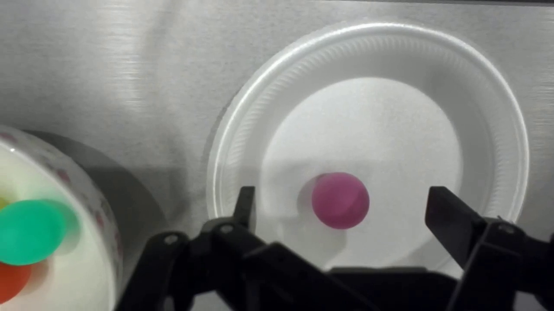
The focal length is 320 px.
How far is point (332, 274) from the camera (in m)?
0.094
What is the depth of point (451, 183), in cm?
25.0
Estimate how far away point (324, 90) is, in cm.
22.3
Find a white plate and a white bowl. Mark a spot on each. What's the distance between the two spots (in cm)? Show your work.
White plate: pixel (379, 103), depth ≈ 22.9 cm
White bowl: pixel (74, 283), depth ≈ 22.4 cm
Difference across the image ≈ 25.2 cm
Depth difference = 22.9 - 22.4 = 0.5 cm
Straight-line distance = √(difference across the image² + depth difference²) = √(25.2² + 0.5²) = 25.2 cm
